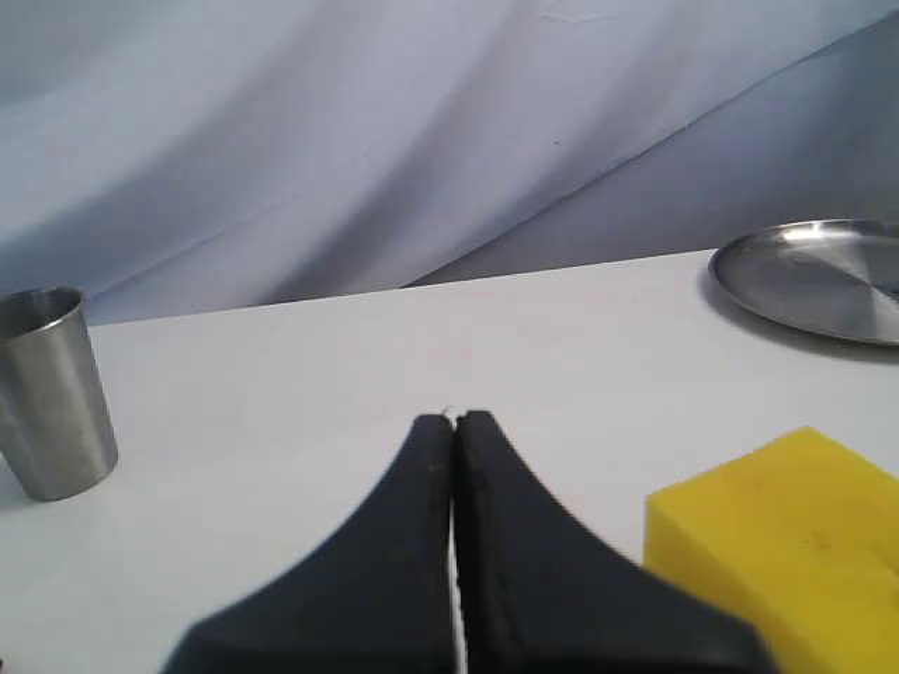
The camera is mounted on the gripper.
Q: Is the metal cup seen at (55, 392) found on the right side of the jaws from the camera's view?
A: nope
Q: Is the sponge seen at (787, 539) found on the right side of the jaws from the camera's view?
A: yep
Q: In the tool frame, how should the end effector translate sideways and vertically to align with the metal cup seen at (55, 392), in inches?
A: left: 9.3 in and down: 4.9 in
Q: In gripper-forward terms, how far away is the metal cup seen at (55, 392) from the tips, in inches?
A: approximately 10.8 in
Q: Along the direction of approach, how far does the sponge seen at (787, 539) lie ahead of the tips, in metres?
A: approximately 0.085 m
